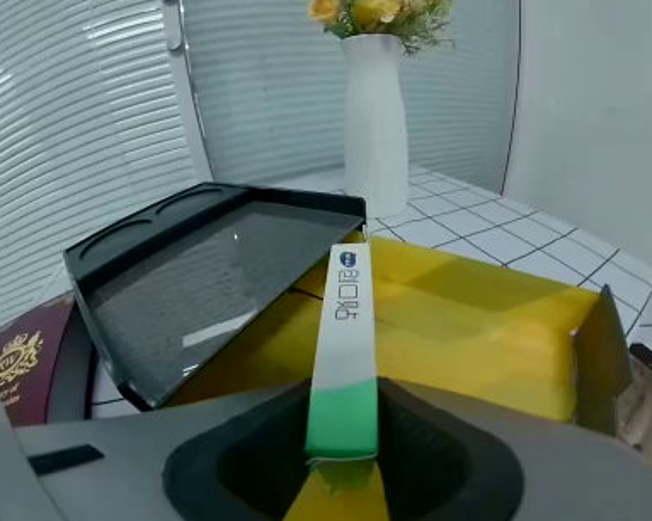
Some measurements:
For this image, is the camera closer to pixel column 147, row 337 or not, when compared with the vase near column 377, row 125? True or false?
True.
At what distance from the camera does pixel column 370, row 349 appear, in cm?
It's 10 centimeters away.
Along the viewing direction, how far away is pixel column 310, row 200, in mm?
248 millimeters.
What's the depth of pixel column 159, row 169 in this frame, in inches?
20 inches.
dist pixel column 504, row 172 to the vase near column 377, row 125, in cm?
Roughly 96 centimeters.
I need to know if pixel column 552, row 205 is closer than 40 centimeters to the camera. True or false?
False.
